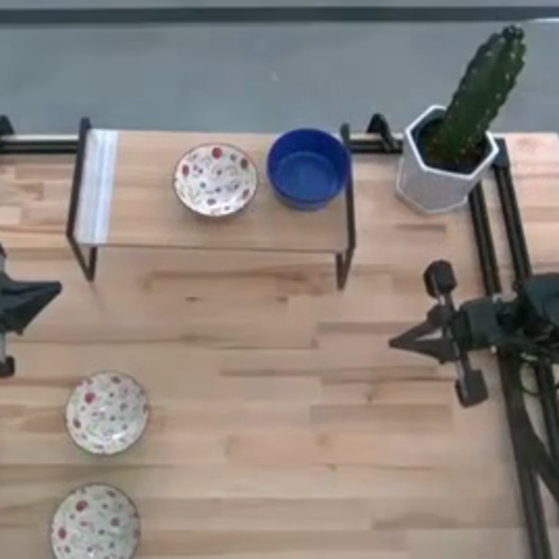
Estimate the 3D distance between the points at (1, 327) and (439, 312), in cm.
55.5
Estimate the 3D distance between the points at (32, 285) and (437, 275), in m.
0.525
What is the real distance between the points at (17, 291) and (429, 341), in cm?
53.2
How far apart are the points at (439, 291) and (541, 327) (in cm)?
13.1
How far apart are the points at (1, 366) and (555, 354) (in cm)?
73.2
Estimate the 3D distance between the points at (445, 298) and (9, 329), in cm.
56.9
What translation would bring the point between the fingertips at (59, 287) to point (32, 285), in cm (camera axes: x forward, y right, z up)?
-0.2, -3.4, 0.3
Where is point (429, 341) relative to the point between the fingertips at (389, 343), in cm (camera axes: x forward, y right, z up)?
-1.7, 4.7, 0.5
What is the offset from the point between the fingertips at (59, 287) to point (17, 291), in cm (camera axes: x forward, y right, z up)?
-0.2, -5.2, -0.5
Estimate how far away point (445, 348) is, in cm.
84.0
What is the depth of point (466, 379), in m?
0.819
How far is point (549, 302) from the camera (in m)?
0.773
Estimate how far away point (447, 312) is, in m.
0.859
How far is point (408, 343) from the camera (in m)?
0.861
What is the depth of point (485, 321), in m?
0.792
